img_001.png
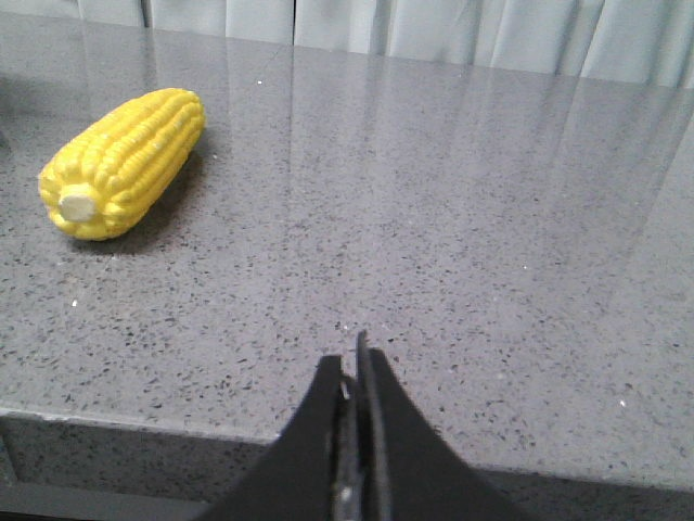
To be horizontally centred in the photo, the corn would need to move right.
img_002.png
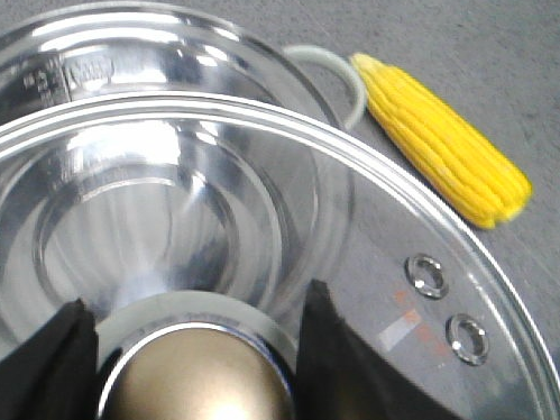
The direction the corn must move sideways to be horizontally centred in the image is left.
